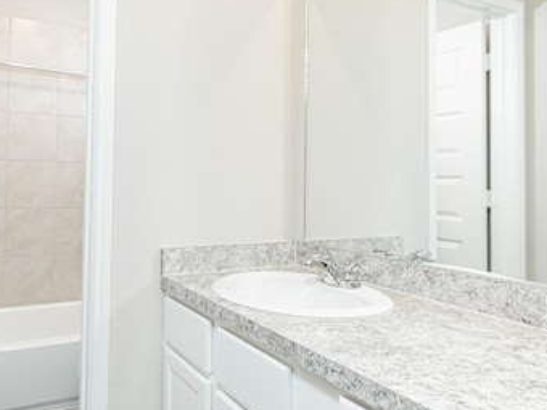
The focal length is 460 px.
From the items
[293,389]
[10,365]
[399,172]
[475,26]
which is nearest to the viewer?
[293,389]

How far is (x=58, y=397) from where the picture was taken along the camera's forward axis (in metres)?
2.22

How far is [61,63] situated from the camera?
9.10ft

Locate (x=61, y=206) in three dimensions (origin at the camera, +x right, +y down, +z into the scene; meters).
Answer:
(-1.38, 0.01, 2.82)

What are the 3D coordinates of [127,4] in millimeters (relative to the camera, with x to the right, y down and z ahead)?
(-474, -658, 1419)

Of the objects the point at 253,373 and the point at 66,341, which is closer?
the point at 253,373

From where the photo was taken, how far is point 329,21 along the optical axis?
5.77ft

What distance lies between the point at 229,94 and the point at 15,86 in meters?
1.76

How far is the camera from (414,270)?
4.84ft

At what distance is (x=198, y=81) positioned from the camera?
62.5 inches

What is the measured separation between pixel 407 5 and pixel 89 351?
1.49 meters

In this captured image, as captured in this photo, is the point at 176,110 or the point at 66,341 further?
the point at 66,341

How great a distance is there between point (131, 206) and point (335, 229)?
2.44ft

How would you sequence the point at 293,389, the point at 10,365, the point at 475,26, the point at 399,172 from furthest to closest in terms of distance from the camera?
the point at 10,365 → the point at 399,172 → the point at 475,26 → the point at 293,389

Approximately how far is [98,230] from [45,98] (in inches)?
71.0

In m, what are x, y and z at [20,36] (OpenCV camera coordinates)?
(-1.57, -1.06, 2.60)

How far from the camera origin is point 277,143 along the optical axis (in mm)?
1804

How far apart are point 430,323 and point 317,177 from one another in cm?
75

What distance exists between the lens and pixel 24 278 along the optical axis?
2682mm

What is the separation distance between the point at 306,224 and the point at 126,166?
725 millimetres

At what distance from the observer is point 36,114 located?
2.71m

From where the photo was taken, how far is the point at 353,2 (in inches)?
67.2
